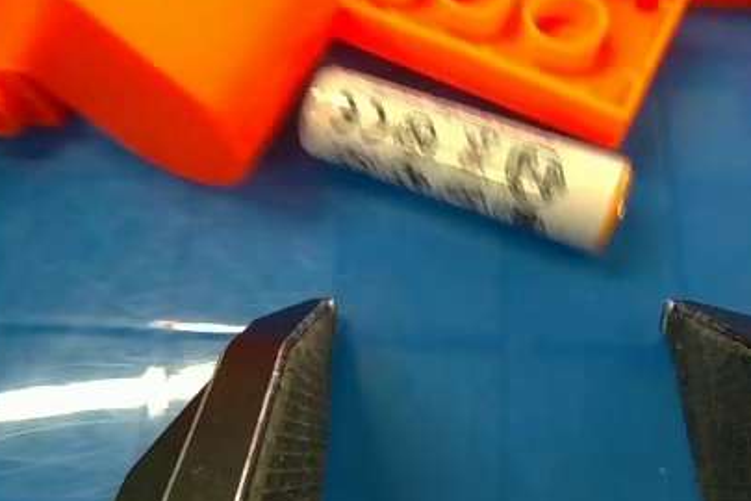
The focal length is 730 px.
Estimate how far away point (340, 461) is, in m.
0.102
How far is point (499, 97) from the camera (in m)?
0.117
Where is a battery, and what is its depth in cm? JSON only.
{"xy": [479, 162], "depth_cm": 10.7}
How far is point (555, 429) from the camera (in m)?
0.105
